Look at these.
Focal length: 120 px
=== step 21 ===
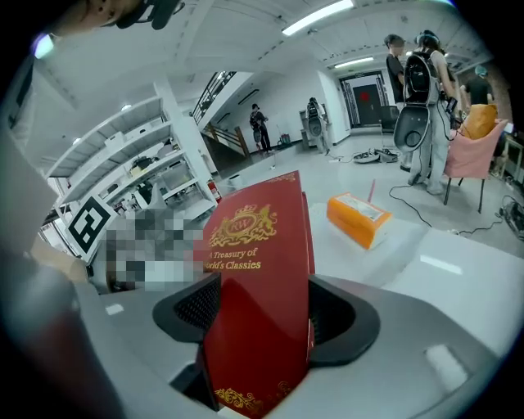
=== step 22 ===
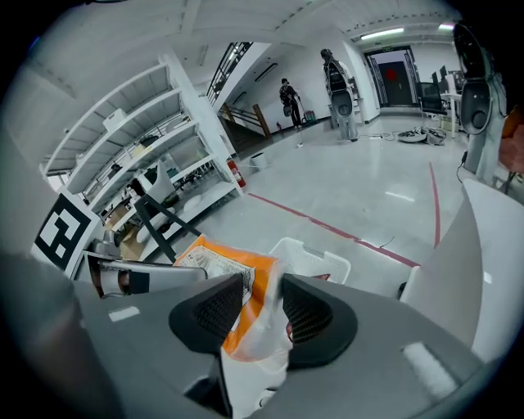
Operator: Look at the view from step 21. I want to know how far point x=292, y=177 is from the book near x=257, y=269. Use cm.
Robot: About 10.9 cm.
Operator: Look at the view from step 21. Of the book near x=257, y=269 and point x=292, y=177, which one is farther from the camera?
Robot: Point x=292, y=177.
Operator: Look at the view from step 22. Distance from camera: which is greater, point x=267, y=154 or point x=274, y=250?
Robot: Point x=267, y=154.
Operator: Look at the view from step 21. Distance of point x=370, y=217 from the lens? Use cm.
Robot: About 21.1 cm.
